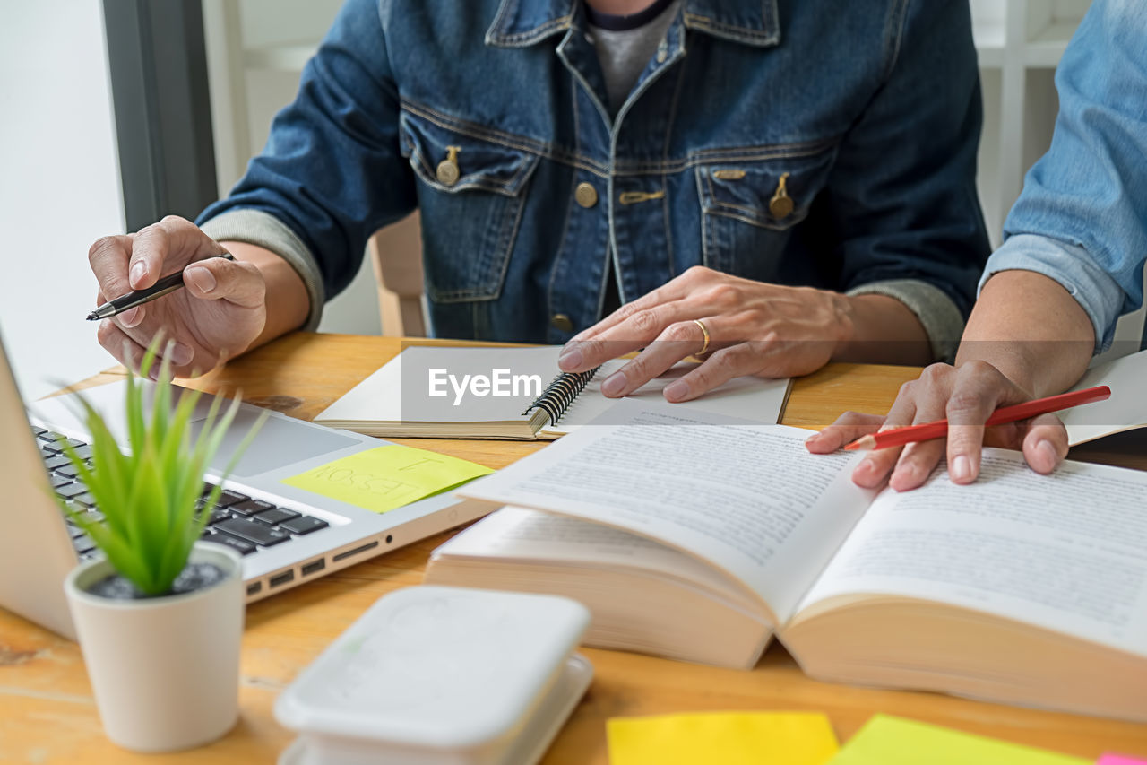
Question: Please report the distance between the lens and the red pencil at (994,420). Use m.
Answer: 0.889 meters

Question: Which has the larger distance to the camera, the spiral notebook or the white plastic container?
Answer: The spiral notebook

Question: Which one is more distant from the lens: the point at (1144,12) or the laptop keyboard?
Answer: The point at (1144,12)

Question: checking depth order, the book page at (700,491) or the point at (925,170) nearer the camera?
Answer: The book page at (700,491)

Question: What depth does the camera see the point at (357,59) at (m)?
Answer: 1.407 meters

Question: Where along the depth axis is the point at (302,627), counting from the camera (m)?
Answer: 0.766 meters

